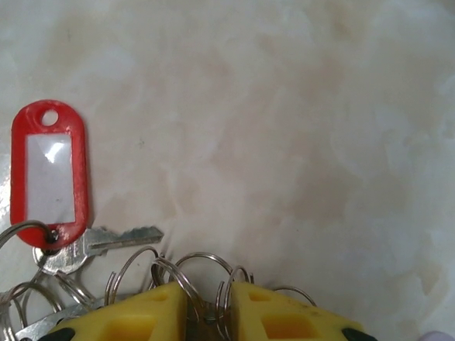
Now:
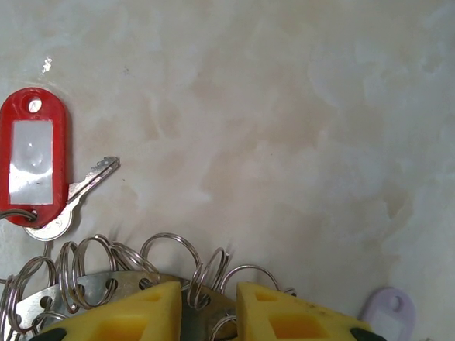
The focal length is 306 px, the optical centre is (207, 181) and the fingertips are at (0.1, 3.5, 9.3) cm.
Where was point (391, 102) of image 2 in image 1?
[416, 170]
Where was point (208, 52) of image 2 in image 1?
[228, 122]
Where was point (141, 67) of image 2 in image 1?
[157, 139]
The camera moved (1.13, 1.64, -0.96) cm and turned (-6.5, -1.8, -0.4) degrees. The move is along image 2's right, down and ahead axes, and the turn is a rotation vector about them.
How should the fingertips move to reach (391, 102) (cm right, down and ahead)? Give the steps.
In image 1: (416, 170)
Lens distortion: small
With the camera's turn undone = (416, 170) rotated by (6.5, 1.8, 0.4) degrees = (433, 136)
Disparity in x = 433 - 391 = 42 px
Pixels from centre = 433 - 207 = 226 px
Depth = (focal length * move right - pixels from centre * move ahead) / disparity = (306 * 1.13 - 226 * (-0.96)) / 42 = (345.78 - (-216.96)) / 42 = 562.74 / 42 = 13.4 cm
Right of the camera = (x - centre x) * depth / focal length = (391 - 207) * 13.4 / 306 = 8.1 cm
Down from the camera = (y - centre y) * depth / focal length = (102 - 181) * 13.4 / 306 = -3.5 cm
From the fingertips = (right, down, depth) - fingertips = (8.1, -3.5, 13.4) - (0.1, 3.5, 9.3) = (8.0, -7.0, 4.1) cm
Between the fingers? no
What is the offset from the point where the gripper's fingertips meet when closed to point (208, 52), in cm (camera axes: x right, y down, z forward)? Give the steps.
In image 1: (228, 122)
Lens distortion: small
With the camera's turn undone = (228, 122) rotated by (6.5, 1.8, 0.4) degrees = (239, 85)
Disparity in y = 85 - 52 = 33 px
Pixels from centre = 85 - 181 = -96 px
Depth = (focal length * move down - pixels from centre * move ahead) / disparity = (306 * 1.64 - (-96) * (-0.96)) / 33 = (501.84 - 92.16) / 33 = 409.68 / 33 = 12.4 cm
Right of the camera = (x - centre x) * depth / focal length = (208 - 207) * 12.4 / 306 = 0.0 cm
Down from the camera = (y - centre y) * depth / focal length = (52 - 181) * 12.4 / 306 = -5.2 cm
From the fingertips = (right, down, depth) - fingertips = (0.0, -5.2, 12.4) - (0.1, 3.5, 9.3) = (-0.1, -8.7, 3.1) cm
Between the fingers? no
